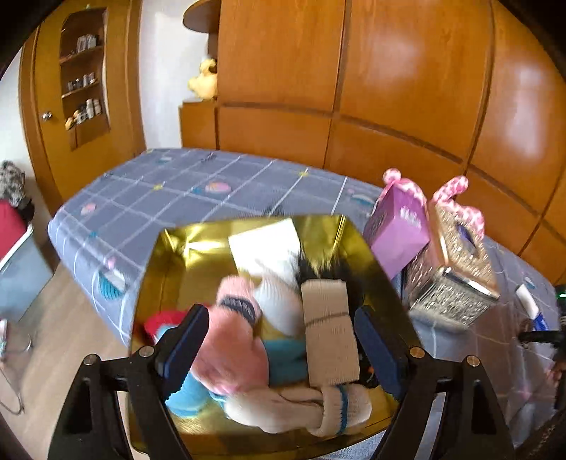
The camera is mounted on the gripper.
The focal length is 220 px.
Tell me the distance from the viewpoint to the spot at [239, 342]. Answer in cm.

around 15.0 centimeters

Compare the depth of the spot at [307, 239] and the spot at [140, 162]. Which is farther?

the spot at [140, 162]

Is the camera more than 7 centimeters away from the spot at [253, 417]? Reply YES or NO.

YES

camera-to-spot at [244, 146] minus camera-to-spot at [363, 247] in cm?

around 37.5 centimeters

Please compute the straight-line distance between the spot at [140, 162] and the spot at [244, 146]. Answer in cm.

around 37.4 centimeters

